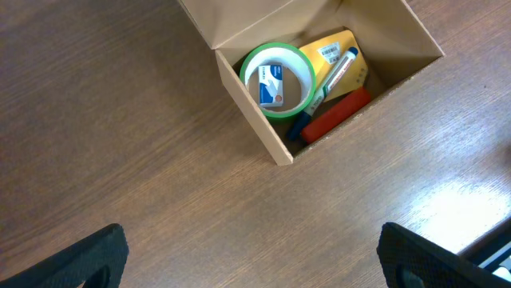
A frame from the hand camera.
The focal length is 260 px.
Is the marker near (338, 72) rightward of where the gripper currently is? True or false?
True
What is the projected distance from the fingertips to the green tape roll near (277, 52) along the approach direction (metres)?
Around 0.260 m
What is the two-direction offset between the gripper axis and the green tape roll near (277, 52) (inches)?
Right by 1.0 in, up by 1.3 in
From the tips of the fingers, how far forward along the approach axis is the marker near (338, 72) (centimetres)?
Around 27.0 cm
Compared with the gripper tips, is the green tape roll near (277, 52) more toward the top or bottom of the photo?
Top
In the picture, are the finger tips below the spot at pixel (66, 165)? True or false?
True
